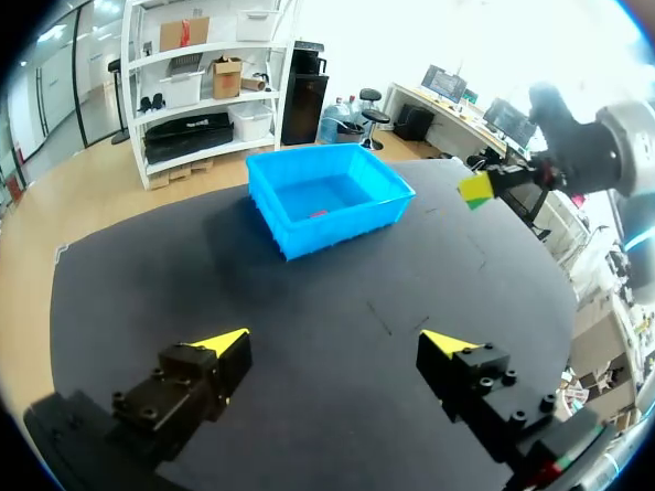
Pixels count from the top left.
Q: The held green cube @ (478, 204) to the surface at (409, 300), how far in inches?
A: 6.9
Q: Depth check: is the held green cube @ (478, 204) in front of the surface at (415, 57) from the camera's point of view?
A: yes
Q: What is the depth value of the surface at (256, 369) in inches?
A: 8.4
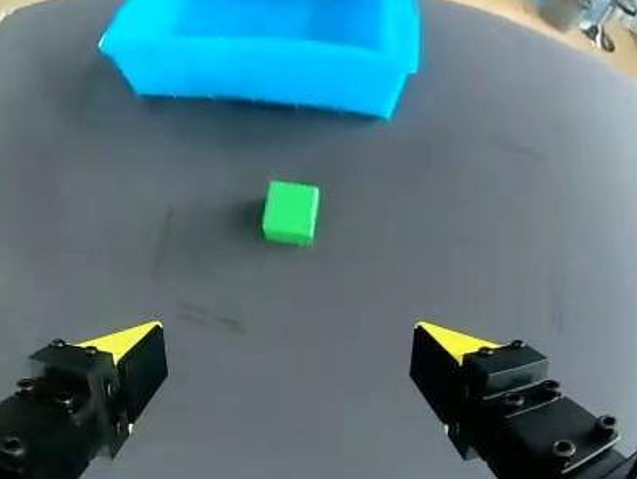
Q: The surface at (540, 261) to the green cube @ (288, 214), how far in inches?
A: 7.7
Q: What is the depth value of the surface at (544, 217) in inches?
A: 9.2
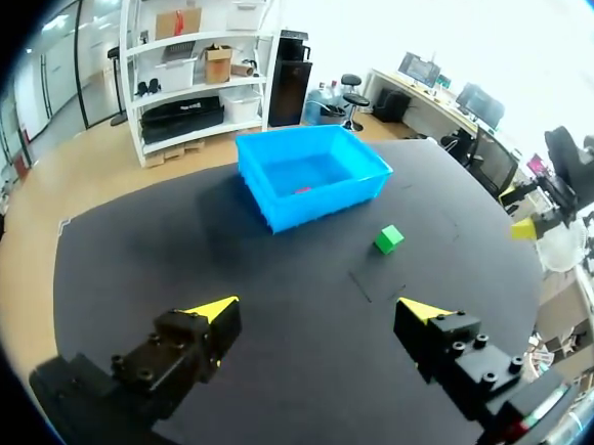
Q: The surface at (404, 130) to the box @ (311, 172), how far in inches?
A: 111.4
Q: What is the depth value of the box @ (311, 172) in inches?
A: 16.1
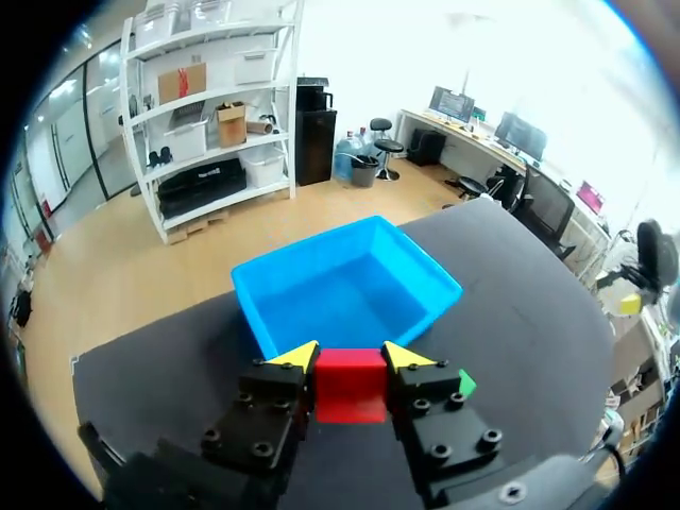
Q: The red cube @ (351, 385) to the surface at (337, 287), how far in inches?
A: 8.8
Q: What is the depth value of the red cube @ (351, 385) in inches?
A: 3.7
